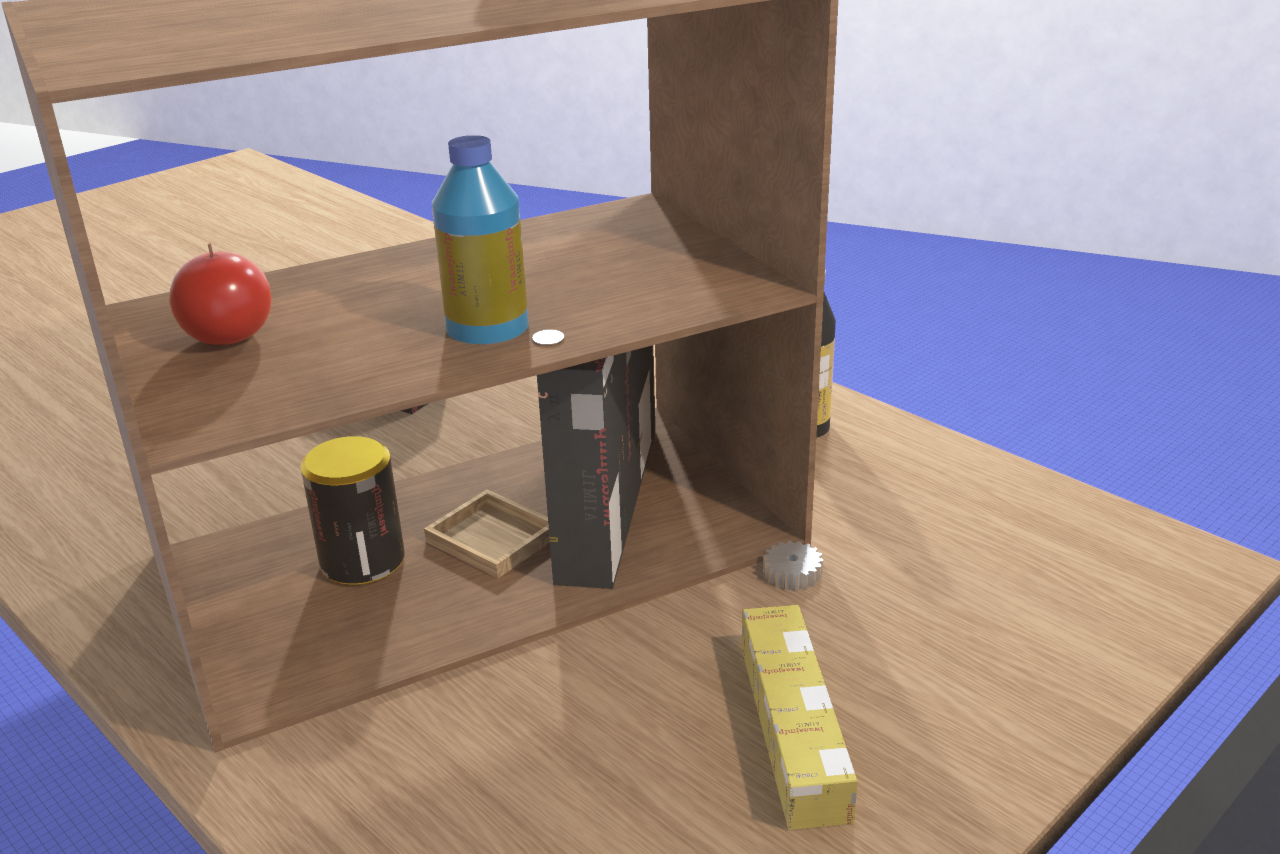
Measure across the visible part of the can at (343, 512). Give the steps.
Real span ≈ 7.2 cm
Edge pixels: (310, 518), (396, 503)
Apparent span = √((396 − 310)² + (518 − 503)²) = 87 px
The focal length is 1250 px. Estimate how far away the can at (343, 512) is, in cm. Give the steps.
Depth = focal length × real span / apparent span = 1250 × 7.2 / 87 = 103.4 cm
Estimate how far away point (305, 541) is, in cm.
113.3
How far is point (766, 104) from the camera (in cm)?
98.6
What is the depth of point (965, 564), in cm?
108.6
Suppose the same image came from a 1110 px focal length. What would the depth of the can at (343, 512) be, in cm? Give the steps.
Depth = focal length × real span / apparent span = 1110 × 7.2 / 87 = 91.9 cm
